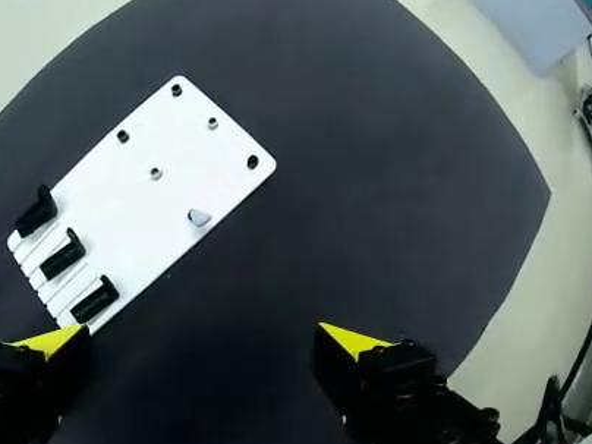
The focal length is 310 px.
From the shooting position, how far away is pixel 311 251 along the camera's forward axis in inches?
12.48

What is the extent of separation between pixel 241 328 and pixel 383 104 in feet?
1.010

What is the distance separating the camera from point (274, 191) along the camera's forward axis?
1.046ft

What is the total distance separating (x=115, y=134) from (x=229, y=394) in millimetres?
313

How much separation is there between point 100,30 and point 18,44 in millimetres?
171

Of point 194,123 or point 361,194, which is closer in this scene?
point 194,123

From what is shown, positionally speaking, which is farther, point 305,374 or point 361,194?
point 361,194

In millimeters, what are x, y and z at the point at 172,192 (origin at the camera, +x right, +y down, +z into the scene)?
(-124, -30, 295)

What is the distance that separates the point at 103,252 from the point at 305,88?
0.293 meters

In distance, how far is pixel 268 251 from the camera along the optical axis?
1.014 ft

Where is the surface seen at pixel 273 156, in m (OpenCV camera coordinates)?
(-0.023, -0.070, 0.324)

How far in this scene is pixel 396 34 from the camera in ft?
1.275

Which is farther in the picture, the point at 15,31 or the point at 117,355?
the point at 15,31

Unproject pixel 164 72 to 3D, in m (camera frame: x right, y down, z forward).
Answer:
(-0.148, -0.183, 0.317)

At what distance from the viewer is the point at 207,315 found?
289mm

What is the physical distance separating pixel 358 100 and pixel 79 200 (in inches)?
13.53

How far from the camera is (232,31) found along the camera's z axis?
13.43 inches

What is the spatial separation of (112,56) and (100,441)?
493 millimetres

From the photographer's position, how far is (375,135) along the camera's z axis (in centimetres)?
35.1

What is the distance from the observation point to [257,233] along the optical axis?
310mm

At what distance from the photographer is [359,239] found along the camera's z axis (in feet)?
1.076
